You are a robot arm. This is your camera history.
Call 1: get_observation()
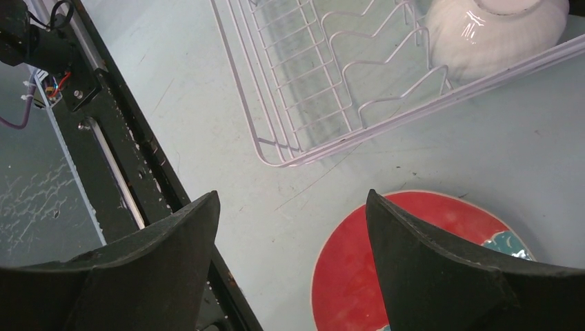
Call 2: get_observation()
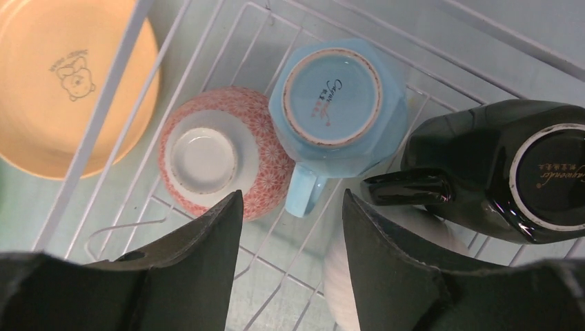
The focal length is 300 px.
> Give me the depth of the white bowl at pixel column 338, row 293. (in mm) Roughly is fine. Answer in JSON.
{"value_mm": 214}
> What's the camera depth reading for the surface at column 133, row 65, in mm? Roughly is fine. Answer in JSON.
{"value_mm": 278}
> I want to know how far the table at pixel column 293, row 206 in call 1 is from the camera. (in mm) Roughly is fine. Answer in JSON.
{"value_mm": 363}
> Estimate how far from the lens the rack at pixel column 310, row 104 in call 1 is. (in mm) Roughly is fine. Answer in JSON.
{"value_mm": 375}
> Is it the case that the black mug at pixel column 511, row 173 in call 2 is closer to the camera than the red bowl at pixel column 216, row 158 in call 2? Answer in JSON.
{"value": true}
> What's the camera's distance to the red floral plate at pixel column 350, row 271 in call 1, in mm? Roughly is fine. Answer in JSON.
{"value_mm": 319}
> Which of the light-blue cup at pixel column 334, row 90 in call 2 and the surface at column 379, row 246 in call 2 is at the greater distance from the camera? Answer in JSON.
{"value": "light-blue cup at pixel column 334, row 90 in call 2"}
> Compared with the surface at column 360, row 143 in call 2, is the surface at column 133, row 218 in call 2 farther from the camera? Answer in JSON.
{"value": true}
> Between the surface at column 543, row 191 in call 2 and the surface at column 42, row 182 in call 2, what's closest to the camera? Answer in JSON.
{"value": "surface at column 543, row 191 in call 2"}
